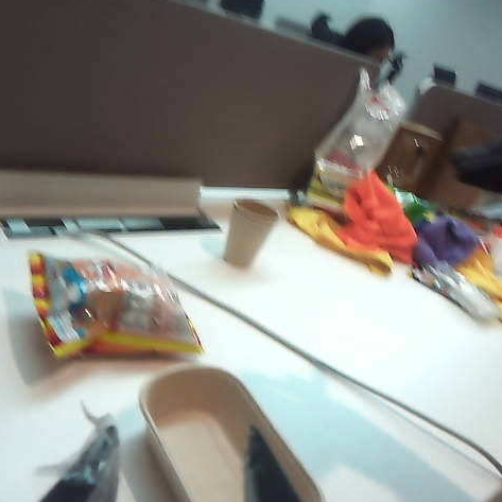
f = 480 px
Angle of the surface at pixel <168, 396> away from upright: 23°
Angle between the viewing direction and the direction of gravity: 65°
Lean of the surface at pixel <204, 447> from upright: 89°
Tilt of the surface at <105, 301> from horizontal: 74°
